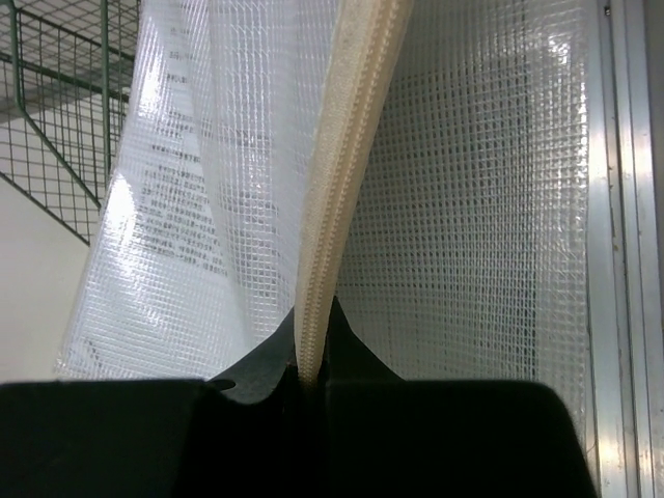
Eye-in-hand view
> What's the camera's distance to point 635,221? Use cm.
It's roughly 34.2 cm from the lens.
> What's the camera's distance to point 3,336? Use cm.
It's roughly 70.9 cm from the lens.
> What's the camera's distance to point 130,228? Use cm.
It's roughly 21.9 cm from the lens.
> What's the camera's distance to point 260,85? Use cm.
It's roughly 19.3 cm from the lens.
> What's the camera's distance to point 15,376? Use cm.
It's roughly 69.8 cm from the lens.
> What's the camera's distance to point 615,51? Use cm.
It's roughly 34.5 cm from the lens.
